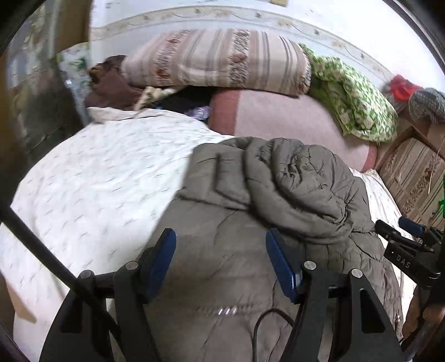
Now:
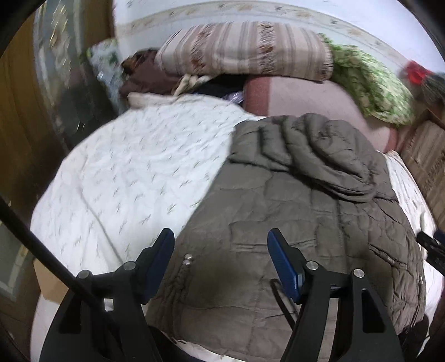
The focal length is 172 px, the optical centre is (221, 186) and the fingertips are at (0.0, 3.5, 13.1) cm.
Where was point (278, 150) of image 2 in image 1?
[236, 186]
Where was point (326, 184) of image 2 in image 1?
[291, 230]
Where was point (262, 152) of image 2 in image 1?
[215, 188]
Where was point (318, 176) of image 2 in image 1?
[282, 223]
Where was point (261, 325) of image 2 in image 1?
out of view
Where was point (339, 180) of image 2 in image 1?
[307, 226]
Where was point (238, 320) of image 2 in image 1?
out of view
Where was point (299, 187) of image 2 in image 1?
[258, 232]
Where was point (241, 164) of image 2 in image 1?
[191, 202]
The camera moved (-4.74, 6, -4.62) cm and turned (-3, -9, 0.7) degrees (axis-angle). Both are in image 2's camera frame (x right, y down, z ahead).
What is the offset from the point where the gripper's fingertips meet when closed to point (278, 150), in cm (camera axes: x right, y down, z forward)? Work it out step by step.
In image 1: (236, 186)
Lens distortion: too large to triangulate
Estimated depth ≈ 33.9 cm
Right of the camera ≈ 11.9 cm
Down from the camera ≈ -7.6 cm
Offset = (right, down, depth) - fingertips = (11.9, -7.6, 33.9) - (0.0, 3.5, 13.1) = (11.9, -11.1, 20.8) cm
Between the fingers? no
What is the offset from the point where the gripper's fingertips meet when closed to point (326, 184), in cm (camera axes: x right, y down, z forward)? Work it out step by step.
In image 1: (291, 230)
Lens distortion: too large to triangulate
Estimated depth ≈ 28.5 cm
Right of the camera ≈ 20.2 cm
Down from the camera ≈ -0.5 cm
Offset = (right, down, depth) - fingertips = (20.2, -0.5, 28.5) - (0.0, 3.5, 13.1) = (20.2, -4.0, 15.4) cm
Between the fingers? no
